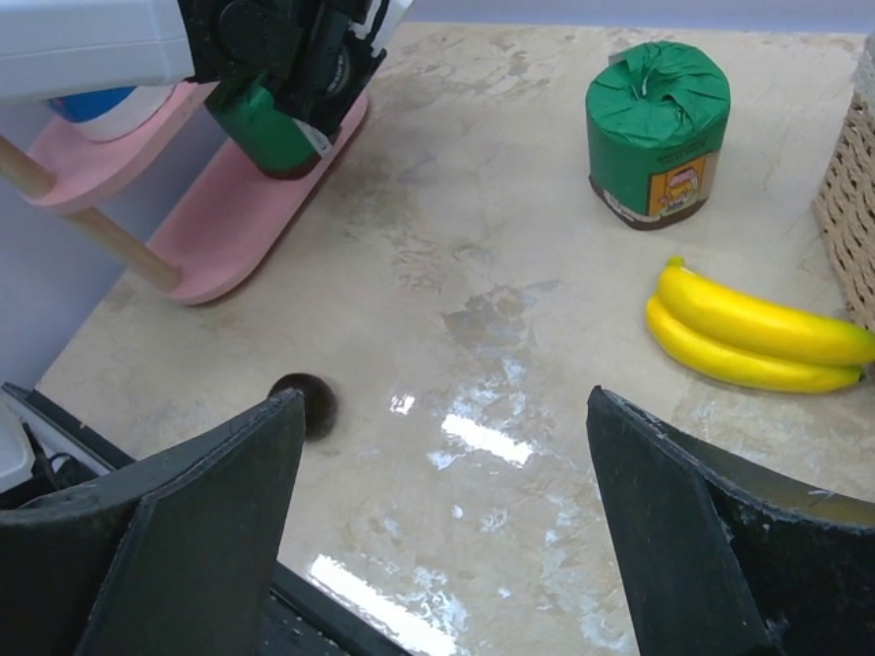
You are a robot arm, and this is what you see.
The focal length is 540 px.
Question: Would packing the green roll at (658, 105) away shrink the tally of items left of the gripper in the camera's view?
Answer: no

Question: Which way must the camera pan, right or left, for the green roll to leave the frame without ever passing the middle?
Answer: left

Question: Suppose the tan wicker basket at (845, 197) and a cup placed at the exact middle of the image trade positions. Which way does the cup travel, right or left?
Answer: right

